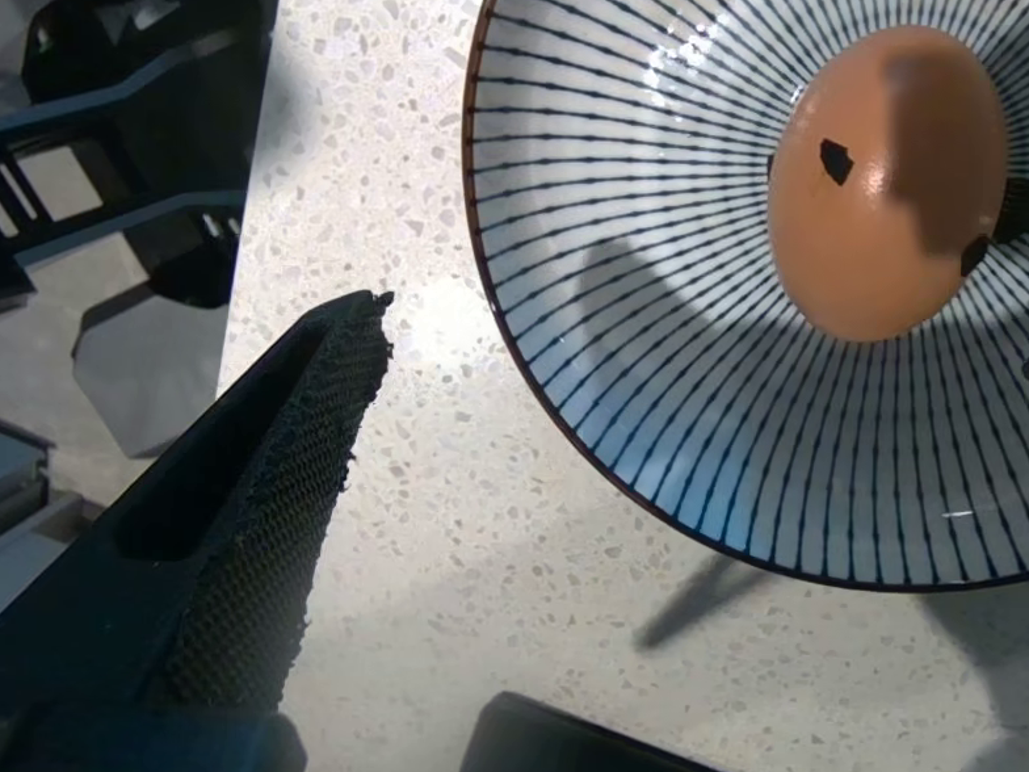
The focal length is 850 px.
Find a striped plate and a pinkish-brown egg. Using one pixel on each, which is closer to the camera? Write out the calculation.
Striped plate: pixel (599, 450), depth: about 19.2 cm
Pinkish-brown egg: pixel (886, 183), depth: about 14.2 cm
Compare the depths: 14.2 < 19.2
Closer: pinkish-brown egg
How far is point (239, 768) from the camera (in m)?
0.06
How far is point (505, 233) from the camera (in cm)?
18.0
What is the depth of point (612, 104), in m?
0.18
